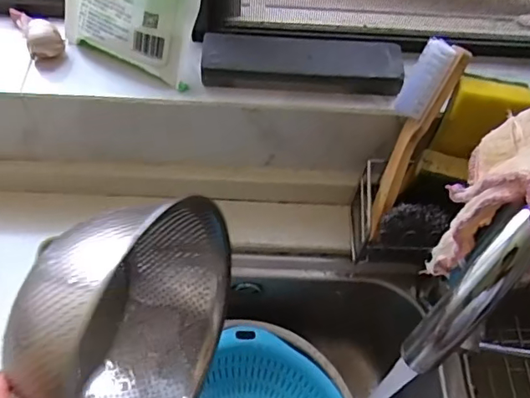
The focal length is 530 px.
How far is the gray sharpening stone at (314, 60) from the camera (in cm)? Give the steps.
Opposite edges: (200, 60), (404, 71)
True size parallel to the image plane ~ 19.6 cm
Size in pixels = sqrt((404 - 200)**2 + (71 - 60)**2) = 204 px
Distance = focal length * true size / size in pixels = 530 * 19.6 / 204 = 50.9 cm
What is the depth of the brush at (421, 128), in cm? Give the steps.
Opposite edges: (467, 50), (368, 235)
True size parallel to the image plane ~ 19.6 cm
Size in pixels = sqrt((467 - 368)**2 + (235 - 50)**2) = 210 px
Distance = focal length * true size / size in pixels = 530 * 19.6 / 210 = 49.5 cm
